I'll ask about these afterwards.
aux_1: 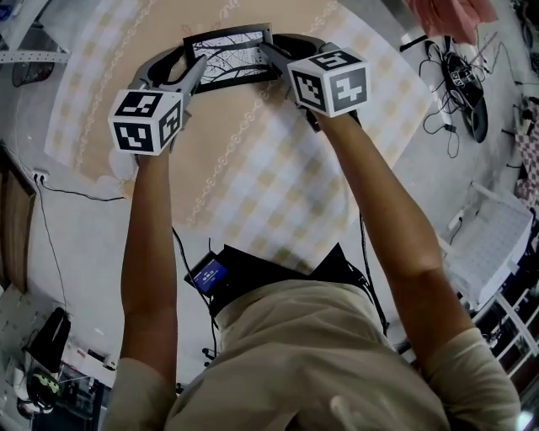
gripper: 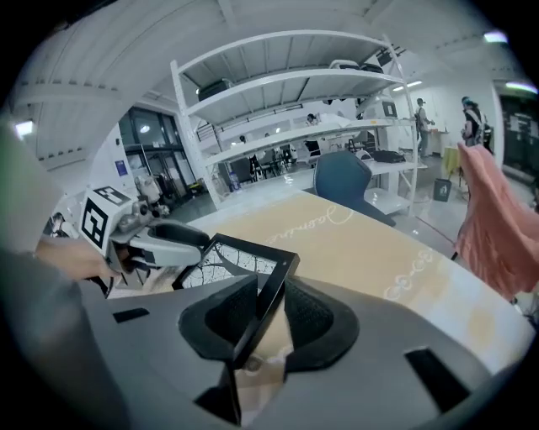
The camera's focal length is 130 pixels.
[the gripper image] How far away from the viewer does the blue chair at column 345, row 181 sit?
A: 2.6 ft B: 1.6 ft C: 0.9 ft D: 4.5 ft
A
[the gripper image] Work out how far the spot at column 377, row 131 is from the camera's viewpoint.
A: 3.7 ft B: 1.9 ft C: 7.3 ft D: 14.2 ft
A
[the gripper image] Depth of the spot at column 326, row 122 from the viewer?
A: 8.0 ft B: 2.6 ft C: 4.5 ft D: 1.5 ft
B
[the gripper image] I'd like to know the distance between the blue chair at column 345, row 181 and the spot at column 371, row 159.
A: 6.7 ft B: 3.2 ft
B
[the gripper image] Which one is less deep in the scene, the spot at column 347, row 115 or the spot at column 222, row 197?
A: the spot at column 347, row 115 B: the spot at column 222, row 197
B
